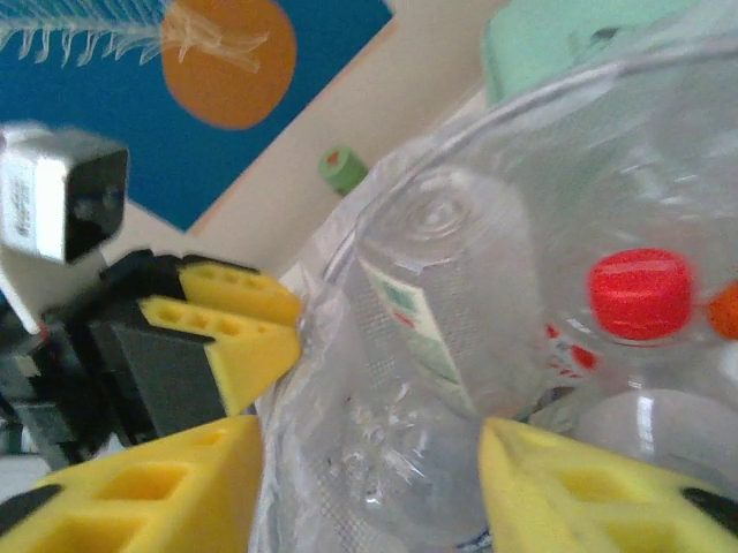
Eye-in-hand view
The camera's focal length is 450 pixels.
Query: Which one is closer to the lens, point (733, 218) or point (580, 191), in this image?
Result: point (733, 218)
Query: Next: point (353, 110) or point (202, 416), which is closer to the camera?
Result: point (202, 416)
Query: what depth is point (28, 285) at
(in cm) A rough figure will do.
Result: 17 cm
